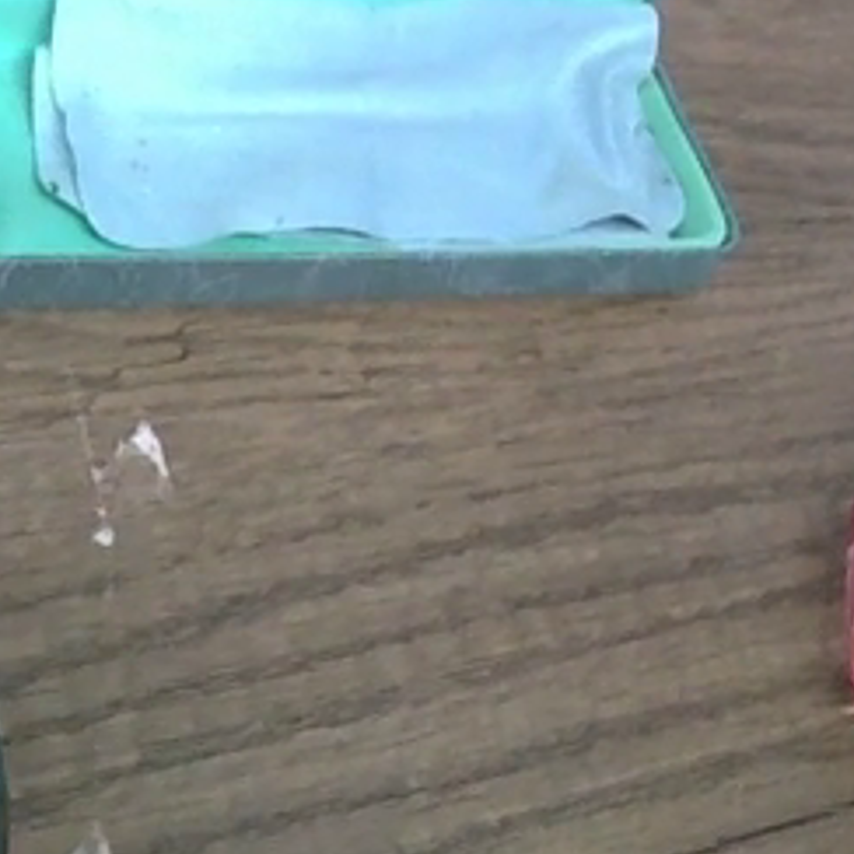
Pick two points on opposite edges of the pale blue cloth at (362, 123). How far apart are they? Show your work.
Actual size ≈ 13.2 cm
Endpoints: (34, 103), (652, 141)
Size in pixels = √((652 - 34)² + (141 - 103)²) = 619 px
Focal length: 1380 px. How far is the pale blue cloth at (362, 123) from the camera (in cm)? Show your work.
Depth = focal length · actual size / size in pixels = 1380 · 13.2 / 619 = 29.4 cm
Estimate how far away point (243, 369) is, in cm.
24.6
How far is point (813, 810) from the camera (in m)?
0.235
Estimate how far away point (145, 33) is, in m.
0.264
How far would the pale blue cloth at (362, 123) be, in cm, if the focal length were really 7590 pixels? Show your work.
Depth = focal length · actual size / size in pixels = 7590 · 13.2 / 619 = 161.9 cm
